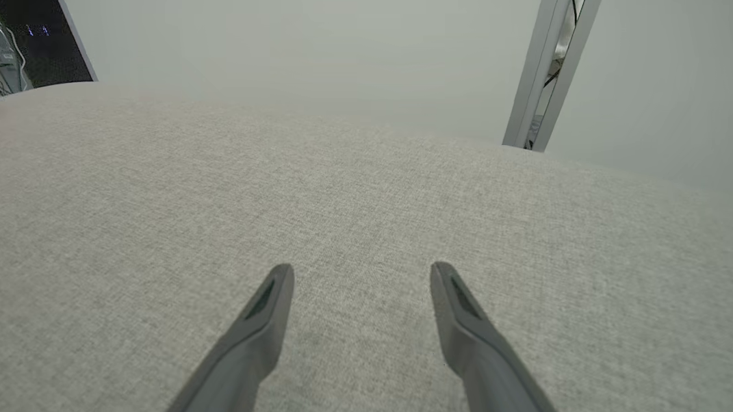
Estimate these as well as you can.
Guess how far point (x=187, y=9) is from the lens. Measure in cm. Tell me briefly. Answer: I'd estimate 65.5 cm.
Need the camera-distance difference: point (x=703, y=198) minus point (x=311, y=228). Measure in cm. Tell me briefly. Answer: Approximately 4.6 cm.
Say how far point (x=277, y=300) is from point (x=521, y=2). Measure in cm. Tell me briefly. Answer: I'd say 51.9 cm.
